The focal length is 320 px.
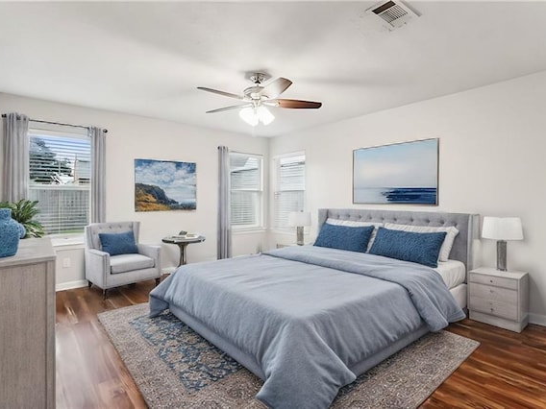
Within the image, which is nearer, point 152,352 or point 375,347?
point 375,347

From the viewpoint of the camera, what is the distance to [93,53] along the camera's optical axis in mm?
2887

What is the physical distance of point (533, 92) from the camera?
3.20 m

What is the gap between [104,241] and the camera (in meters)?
4.44

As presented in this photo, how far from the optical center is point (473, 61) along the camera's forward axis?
2931mm

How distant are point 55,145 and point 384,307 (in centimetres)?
472

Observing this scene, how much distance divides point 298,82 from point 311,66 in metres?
0.41

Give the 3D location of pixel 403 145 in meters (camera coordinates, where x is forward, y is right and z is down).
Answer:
(4.35, 1.81, -0.82)

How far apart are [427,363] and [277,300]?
1.28 m

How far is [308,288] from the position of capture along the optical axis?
2.58 metres

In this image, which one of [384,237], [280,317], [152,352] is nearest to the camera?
[280,317]

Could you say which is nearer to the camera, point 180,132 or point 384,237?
point 384,237

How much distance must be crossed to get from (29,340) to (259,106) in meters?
2.65

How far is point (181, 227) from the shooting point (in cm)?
559

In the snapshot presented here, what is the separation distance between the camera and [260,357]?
2076 mm

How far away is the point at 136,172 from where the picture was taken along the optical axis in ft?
16.7

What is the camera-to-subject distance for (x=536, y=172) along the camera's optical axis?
3184 mm

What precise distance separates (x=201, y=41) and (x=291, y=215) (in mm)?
3272

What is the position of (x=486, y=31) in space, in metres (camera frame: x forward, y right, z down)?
(2.39, 1.65, -1.34)

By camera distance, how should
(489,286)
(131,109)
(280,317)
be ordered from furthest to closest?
(131,109) > (489,286) > (280,317)

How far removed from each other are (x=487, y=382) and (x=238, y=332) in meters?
1.78

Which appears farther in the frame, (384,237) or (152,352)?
(384,237)

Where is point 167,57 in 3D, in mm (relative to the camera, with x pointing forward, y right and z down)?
(2936, -961, -1352)
